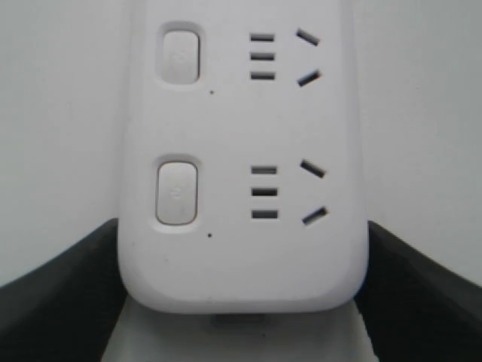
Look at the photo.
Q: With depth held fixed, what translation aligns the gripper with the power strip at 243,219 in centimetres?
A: Left by 0.1 centimeters, then up by 2.6 centimeters.
